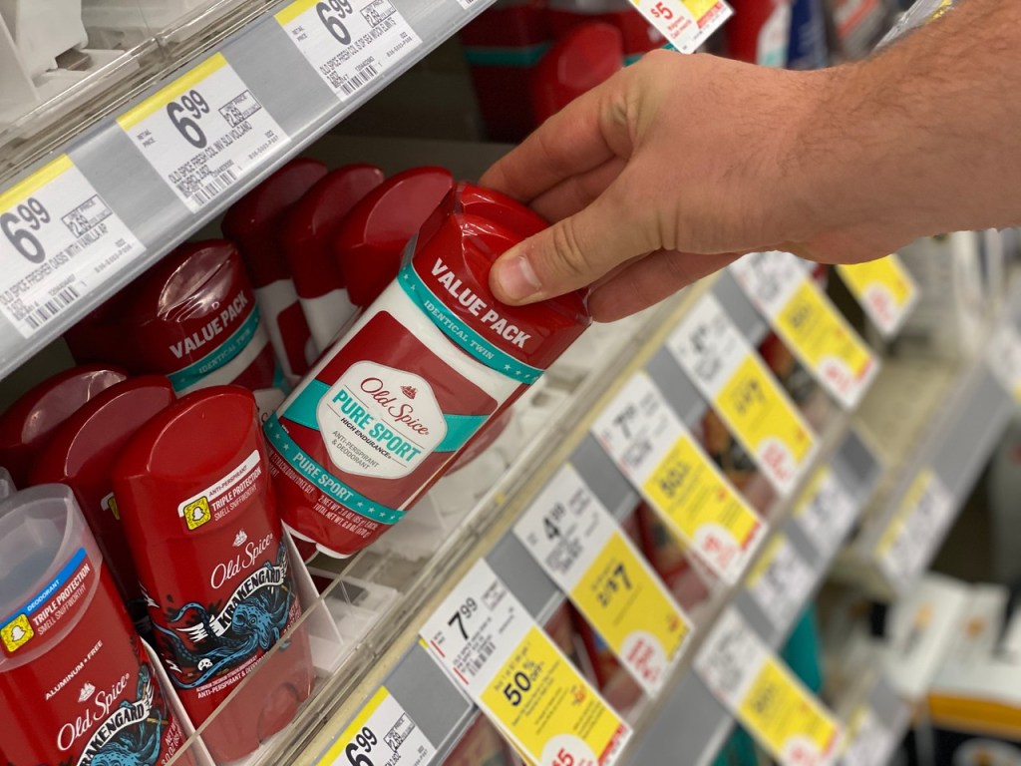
Question: Can the hand, opened 70 mm, get around the yellow price tag at (881, 291)?
A: Yes
B: No
Answer: A

Question: What's the real length of the price tag at (604, 577), longest dimension?
A: 134 mm
B: 93 mm
Answer: B

Question: So how long's the red product on shelf at (416, 377)?
A: 139 mm
B: 230 mm
Answer: A

Question: closest to cam between the yellow price tag at (881, 291) and the price tag at (604, 577)?
A: the yellow price tag
B: the price tag
Answer: B

